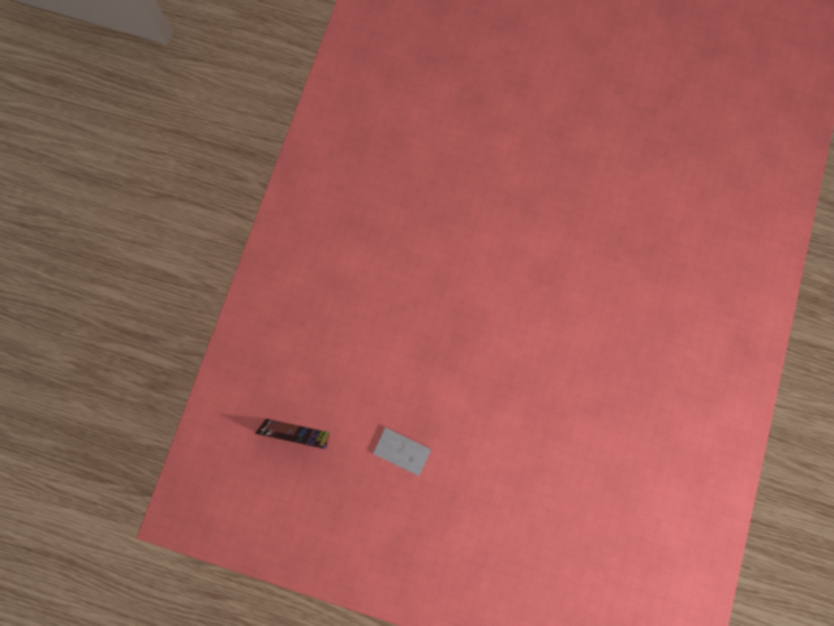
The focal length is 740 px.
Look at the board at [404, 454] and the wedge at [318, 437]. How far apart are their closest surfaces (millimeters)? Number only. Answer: 66
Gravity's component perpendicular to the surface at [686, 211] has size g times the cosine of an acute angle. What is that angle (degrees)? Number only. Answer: 0
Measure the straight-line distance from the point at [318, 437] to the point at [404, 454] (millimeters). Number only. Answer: 122
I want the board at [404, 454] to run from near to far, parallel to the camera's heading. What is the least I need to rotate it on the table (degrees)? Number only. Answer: 65
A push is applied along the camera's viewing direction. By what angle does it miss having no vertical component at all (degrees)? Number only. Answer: 78
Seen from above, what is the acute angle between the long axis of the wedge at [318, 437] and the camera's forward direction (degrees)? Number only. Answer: 78
